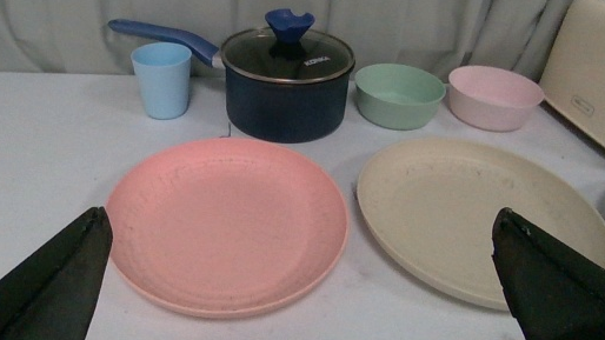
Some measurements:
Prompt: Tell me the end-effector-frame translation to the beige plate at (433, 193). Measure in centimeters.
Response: It's 18.7 centimeters right, 25.3 centimeters down and 30.9 centimeters forward.

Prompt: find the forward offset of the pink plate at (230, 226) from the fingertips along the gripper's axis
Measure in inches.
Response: Around 10.2 inches forward.

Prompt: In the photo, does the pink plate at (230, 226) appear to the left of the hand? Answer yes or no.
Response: yes

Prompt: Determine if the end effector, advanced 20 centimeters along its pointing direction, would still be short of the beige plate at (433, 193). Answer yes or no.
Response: yes

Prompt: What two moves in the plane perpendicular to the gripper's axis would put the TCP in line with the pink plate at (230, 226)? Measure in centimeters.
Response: To line the gripper up with the pink plate at (230, 226) in its own frame, it should move 2.7 centimeters left and 25.2 centimeters down.

